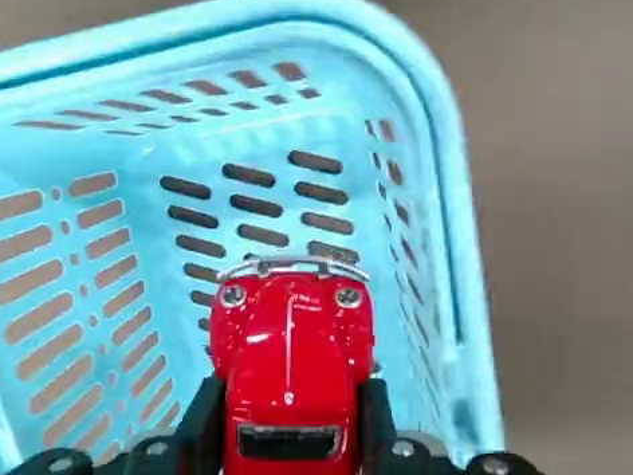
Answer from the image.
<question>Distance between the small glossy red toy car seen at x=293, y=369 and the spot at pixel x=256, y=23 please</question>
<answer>Roughly 11.2 centimetres.</answer>
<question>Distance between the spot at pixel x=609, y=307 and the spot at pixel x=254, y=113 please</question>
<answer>Roughly 28.2 centimetres.</answer>
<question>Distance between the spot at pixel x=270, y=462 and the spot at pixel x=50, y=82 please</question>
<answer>Roughly 15.2 centimetres.</answer>
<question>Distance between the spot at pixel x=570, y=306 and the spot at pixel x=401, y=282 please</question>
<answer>Roughly 13.5 centimetres.</answer>
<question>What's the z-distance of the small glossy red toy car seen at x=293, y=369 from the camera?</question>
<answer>Roughly 13.3 centimetres.</answer>
